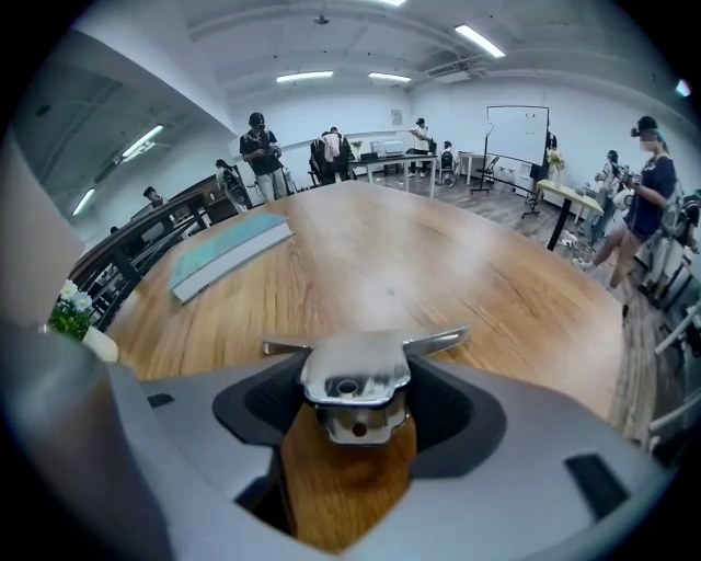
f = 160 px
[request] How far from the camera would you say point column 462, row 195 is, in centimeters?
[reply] Approximately 262.9 cm
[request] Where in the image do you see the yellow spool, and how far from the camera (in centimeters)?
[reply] Not visible
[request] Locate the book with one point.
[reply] column 231, row 254
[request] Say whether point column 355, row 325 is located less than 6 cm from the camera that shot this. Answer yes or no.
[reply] No
